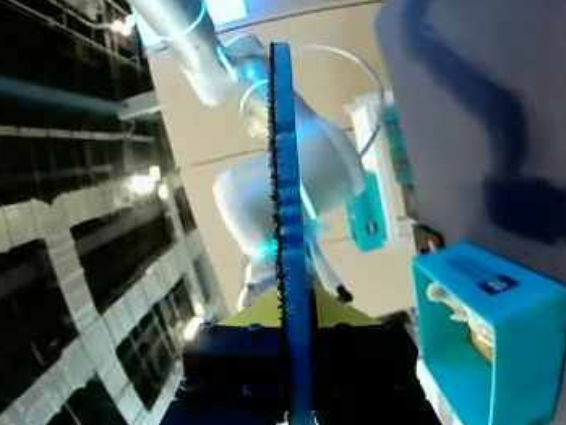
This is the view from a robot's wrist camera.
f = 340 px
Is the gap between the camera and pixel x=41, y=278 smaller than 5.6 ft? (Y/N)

N

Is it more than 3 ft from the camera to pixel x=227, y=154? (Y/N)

Y

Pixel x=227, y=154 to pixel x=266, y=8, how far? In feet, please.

3.3 ft

